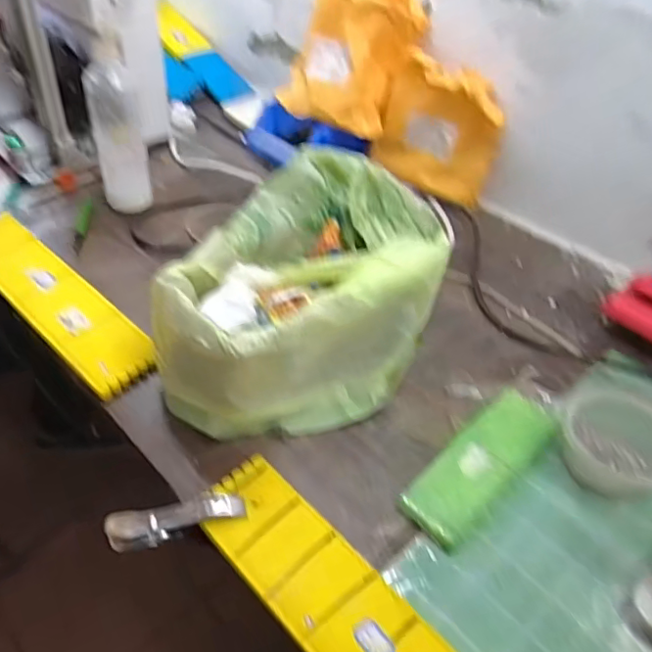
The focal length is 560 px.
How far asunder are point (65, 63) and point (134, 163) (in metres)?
0.267

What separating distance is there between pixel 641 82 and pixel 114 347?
0.623m

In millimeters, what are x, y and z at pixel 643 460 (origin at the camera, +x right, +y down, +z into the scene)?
(277, 121, 542)

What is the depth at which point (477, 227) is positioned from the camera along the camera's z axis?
0.778 meters

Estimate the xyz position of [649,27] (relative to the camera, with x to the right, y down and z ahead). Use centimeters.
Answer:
(31.8, -29.7, 62.4)

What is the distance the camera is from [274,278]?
55.3 cm

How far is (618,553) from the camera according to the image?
495mm

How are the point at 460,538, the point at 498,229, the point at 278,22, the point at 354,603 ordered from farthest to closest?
the point at 278,22 > the point at 498,229 > the point at 460,538 > the point at 354,603

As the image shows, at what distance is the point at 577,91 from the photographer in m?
0.705

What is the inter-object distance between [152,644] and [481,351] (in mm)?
824

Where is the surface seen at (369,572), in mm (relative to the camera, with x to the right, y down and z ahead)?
(32, 192, 442)

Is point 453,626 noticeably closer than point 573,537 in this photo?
Yes

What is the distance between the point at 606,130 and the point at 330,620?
1.995 ft

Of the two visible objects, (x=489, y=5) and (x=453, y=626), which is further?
(x=489, y=5)

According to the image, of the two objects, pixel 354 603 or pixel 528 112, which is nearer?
pixel 354 603

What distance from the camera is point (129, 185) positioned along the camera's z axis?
28.97 inches

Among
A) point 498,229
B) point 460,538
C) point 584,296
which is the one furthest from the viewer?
point 498,229

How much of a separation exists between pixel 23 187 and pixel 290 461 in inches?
22.66

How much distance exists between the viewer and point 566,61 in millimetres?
691

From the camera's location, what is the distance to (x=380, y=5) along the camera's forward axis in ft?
2.432

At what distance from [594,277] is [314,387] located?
403 mm

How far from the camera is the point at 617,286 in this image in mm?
748

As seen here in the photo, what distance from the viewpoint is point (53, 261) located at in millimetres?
652
